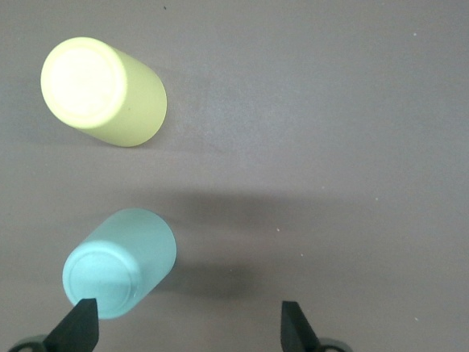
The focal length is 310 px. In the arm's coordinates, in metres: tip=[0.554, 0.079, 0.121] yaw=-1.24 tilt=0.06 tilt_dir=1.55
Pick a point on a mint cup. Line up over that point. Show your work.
Mint cup: at (120, 274)
Spot straight below the gripper: (208, 247)
Gap right in the image ≈ -0.053 m
Gap up in the image ≈ 0.003 m
Image right, in the arm's axes = (cos(yaw), sin(yaw)) = (cos(-1.24), sin(-1.24)) = (0.325, -0.946)
Image up, in the arm's axes = (-sin(yaw), cos(yaw)) = (0.946, 0.325)
Move = gap right * image right + gap up * image up = -0.053 * (0.325, -0.946) + 0.003 * (0.946, 0.325) = (-0.014, 0.051) m
Goal = tip + move = (0.554, 0.079) + (-0.014, 0.051) = (0.540, 0.130) m
Distance to move = sqrt((-0.014)^2 + 0.051^2) = 0.053 m
Lined up before moving (within 0.02 m)? 0.053 >= 0.02, so no
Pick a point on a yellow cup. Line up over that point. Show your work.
Yellow cup: at (104, 90)
Spot straight below the gripper: (208, 247)
Gap right in the image ≈ -0.059 m
Gap up in the image ≈ 0.122 m
Image right, in the arm's axes = (cos(yaw), sin(yaw)) = (cos(-1.24), sin(-1.24)) = (0.325, -0.946)
Image up, in the arm's axes = (-sin(yaw), cos(yaw)) = (0.946, 0.325)
Move = gap right * image right + gap up * image up = -0.059 * (0.325, -0.946) + 0.122 * (0.946, 0.325) = (0.096, 0.095) m
Goal = tip + move = (0.554, 0.079) + (0.096, 0.095) = (0.650, 0.174) m
Distance to move = sqrt(0.096^2 + 0.095^2) = 0.135 m
Lined up before moving (within 0.02 m)? 0.135 >= 0.02, so no
